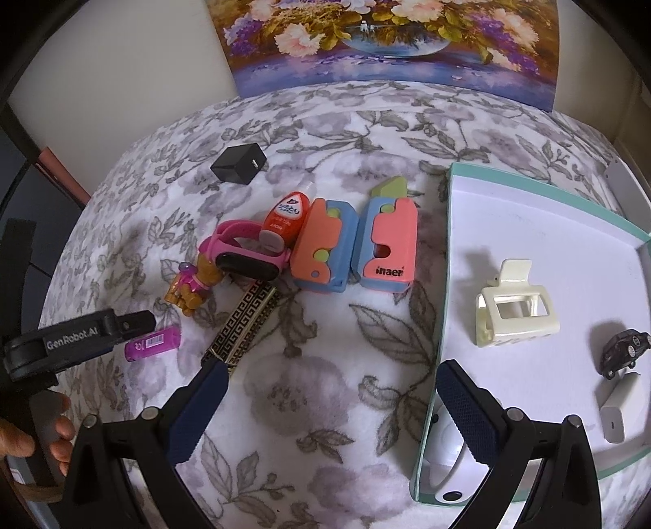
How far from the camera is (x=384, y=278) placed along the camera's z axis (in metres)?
0.151

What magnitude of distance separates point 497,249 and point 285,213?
0.164 metres

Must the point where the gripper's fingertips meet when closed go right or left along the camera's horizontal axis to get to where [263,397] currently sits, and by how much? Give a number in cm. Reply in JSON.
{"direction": "left", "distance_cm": 4.6}

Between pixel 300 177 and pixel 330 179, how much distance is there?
1.25 inches

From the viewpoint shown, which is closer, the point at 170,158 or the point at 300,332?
the point at 300,332

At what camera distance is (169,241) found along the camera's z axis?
242 mm

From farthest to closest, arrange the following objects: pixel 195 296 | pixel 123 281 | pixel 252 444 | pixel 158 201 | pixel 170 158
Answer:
pixel 170 158, pixel 158 201, pixel 123 281, pixel 195 296, pixel 252 444

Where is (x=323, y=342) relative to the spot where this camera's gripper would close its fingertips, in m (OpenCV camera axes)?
(-0.005, 0.000, 0.035)

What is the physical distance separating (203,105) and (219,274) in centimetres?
54.1

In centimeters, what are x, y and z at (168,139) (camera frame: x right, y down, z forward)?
(-35.5, -32.4, 39.6)

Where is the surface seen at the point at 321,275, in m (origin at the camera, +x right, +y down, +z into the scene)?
(-0.005, -0.008, 0.161)

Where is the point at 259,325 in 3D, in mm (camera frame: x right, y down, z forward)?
(-50, 27, 174)

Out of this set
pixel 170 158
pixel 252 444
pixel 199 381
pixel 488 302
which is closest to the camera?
pixel 199 381

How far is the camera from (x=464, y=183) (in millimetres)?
176

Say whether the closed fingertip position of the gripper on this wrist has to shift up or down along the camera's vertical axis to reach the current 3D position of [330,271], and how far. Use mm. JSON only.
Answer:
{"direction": "up", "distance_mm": 47}

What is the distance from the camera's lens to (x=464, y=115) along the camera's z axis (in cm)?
23.0

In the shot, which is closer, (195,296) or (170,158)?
(195,296)

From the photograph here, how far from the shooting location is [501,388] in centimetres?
12.3

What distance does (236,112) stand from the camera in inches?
13.84

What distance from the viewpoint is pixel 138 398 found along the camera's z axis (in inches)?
6.80

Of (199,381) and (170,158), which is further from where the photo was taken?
(170,158)

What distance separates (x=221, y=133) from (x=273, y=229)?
0.964ft

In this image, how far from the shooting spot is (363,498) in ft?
0.381

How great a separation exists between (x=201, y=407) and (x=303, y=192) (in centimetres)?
18.1

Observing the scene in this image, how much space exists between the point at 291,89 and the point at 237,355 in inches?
17.28

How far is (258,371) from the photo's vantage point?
164 mm

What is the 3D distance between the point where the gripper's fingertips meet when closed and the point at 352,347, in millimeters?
32
